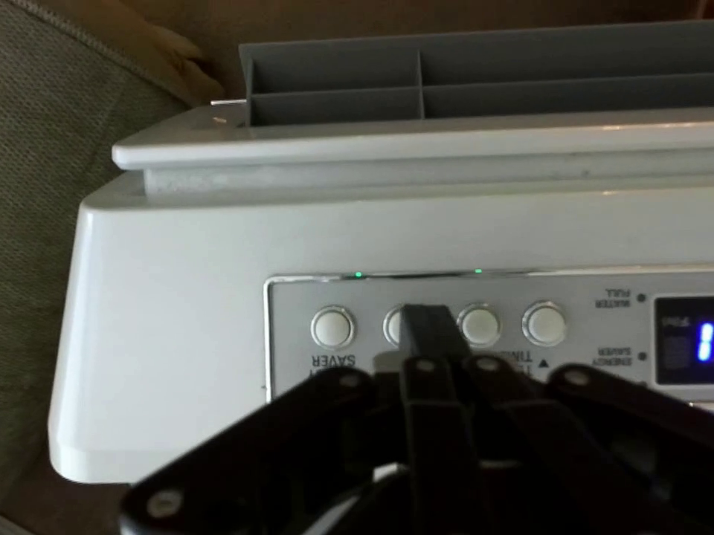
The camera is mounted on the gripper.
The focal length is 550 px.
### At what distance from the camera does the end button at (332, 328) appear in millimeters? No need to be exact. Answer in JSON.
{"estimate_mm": 196}

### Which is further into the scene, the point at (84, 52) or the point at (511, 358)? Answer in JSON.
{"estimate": "point at (84, 52)"}

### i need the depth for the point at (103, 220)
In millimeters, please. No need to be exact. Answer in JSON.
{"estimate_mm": 201}

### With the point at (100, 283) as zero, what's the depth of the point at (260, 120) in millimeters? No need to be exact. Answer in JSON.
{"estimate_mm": 55}

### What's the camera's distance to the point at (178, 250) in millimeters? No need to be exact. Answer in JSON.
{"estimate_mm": 198}

